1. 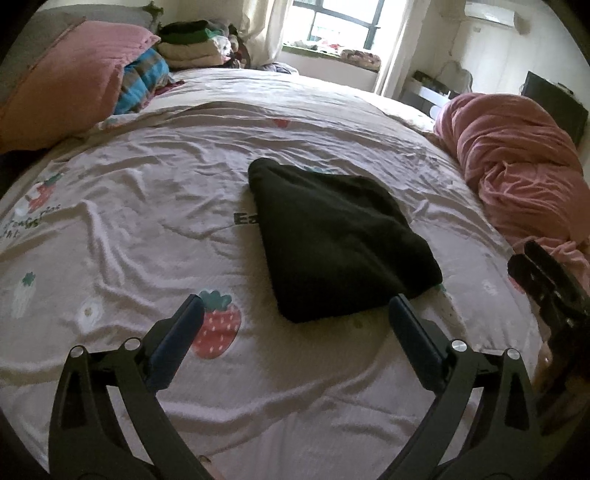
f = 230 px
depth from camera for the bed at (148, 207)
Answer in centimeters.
approximately 28.6cm
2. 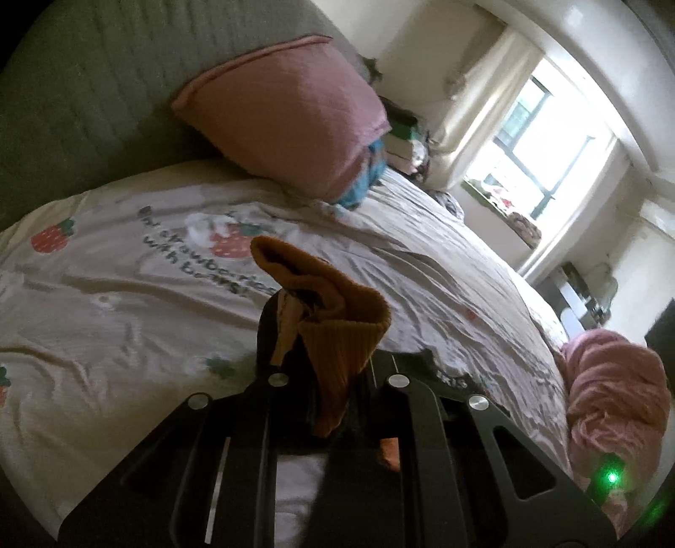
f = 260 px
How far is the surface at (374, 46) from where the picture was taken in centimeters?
approximately 145.6cm
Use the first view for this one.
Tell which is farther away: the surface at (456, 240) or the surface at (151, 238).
the surface at (456, 240)
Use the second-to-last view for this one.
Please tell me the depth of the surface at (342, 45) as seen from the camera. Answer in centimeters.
approximately 211.5cm
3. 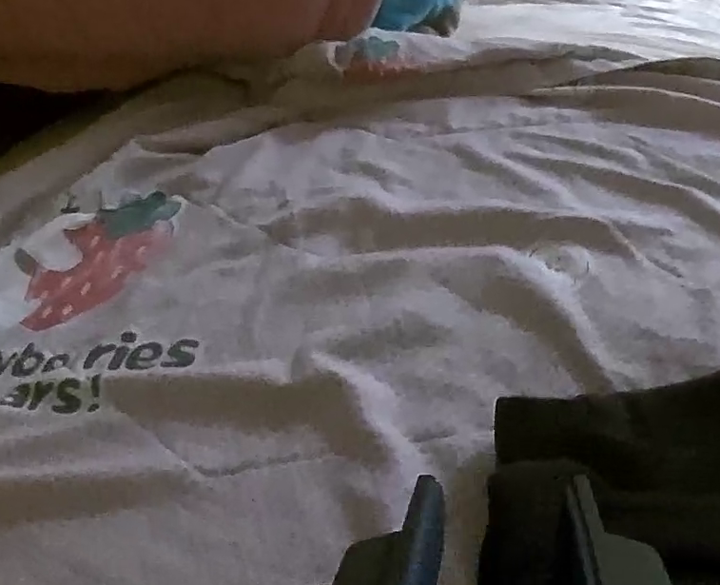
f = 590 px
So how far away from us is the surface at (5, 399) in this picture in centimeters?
approximately 24.6cm
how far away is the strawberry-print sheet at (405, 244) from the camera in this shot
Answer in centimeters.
approximately 29.4cm
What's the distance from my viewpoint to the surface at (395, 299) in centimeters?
approximately 26.1cm
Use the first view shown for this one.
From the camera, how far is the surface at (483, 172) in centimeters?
approximately 51.5cm
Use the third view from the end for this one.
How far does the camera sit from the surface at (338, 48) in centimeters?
approximately 212.5cm
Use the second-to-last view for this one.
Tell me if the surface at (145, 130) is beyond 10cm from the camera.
yes
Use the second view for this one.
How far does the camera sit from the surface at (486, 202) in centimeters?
approximately 251.3cm
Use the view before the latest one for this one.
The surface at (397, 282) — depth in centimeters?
approximately 57.3cm
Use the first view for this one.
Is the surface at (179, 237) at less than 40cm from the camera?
yes
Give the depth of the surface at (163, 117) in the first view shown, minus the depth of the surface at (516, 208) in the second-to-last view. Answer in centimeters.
-204.7cm
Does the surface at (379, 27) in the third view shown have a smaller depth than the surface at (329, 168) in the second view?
yes
